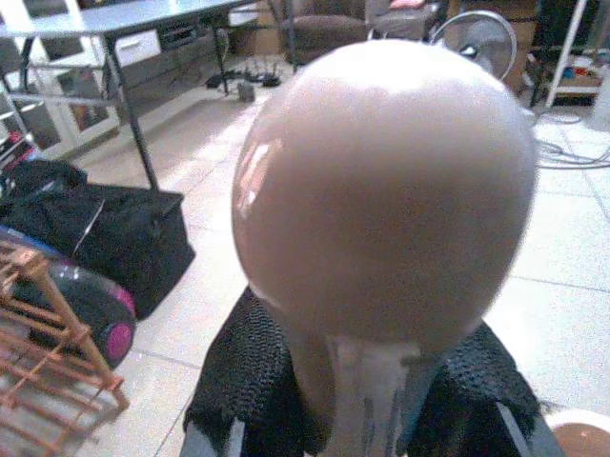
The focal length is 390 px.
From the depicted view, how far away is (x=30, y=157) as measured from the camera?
1276 millimetres

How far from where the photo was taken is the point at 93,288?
0.905 metres

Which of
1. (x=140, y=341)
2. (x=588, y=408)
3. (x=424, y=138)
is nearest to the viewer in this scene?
(x=424, y=138)

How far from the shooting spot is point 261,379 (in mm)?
57

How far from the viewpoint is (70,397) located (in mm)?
883

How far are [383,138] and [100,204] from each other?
1.071 metres

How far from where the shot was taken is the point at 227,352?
6.1 centimetres

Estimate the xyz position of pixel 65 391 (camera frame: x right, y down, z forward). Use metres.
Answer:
(-0.545, 0.368, 0.891)

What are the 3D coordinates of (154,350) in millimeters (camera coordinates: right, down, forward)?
(-384, 309, 1000)

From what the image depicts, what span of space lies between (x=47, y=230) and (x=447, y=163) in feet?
3.490

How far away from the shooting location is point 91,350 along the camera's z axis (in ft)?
2.531

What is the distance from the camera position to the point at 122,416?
869 millimetres

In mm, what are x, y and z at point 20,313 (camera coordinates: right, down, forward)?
(-596, 175, 821)

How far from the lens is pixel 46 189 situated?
47.78 inches

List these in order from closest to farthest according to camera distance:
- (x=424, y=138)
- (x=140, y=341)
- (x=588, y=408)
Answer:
1. (x=424, y=138)
2. (x=588, y=408)
3. (x=140, y=341)

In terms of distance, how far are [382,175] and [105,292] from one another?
1.014 m

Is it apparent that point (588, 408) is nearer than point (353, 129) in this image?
No

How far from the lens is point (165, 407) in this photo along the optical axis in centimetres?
88.1

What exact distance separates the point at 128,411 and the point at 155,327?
230mm

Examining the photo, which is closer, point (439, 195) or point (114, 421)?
point (439, 195)

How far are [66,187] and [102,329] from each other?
0.581 metres

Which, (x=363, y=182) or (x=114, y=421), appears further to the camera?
(x=114, y=421)
